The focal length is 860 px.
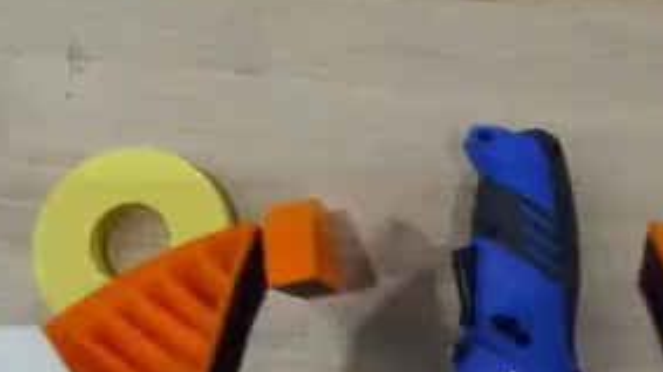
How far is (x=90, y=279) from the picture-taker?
1.307 ft

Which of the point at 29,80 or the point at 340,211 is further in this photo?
the point at 29,80

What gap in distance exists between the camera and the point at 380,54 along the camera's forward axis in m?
0.418

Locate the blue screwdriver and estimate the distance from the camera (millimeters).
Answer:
(509, 366), 344 millimeters

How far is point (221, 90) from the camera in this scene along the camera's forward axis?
42.5cm

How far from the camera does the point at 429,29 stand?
41.7 centimetres

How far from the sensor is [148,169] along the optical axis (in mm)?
405

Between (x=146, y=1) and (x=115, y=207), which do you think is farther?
(x=146, y=1)

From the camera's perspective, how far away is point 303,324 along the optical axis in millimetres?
399

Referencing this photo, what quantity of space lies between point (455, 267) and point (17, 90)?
0.231m

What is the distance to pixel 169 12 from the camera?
0.436 m

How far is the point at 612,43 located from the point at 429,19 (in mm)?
90

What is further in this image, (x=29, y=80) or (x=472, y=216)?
(x=29, y=80)

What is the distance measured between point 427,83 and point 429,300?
10.5 cm

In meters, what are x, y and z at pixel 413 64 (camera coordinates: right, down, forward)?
(0.040, -0.059, 0.415)

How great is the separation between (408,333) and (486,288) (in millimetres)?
51

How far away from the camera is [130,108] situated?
1.407 ft

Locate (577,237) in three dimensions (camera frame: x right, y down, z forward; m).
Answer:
(0.108, 0.023, 0.366)
